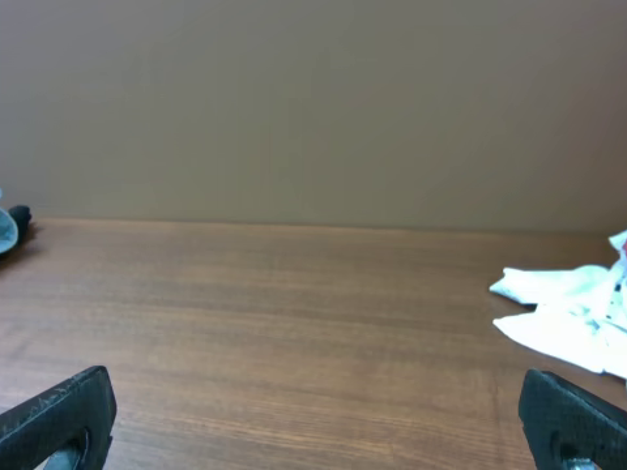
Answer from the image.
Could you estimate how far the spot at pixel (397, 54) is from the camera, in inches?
20.4
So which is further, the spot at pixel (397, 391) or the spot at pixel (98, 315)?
spot at pixel (98, 315)
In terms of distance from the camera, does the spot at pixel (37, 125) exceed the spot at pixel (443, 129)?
yes
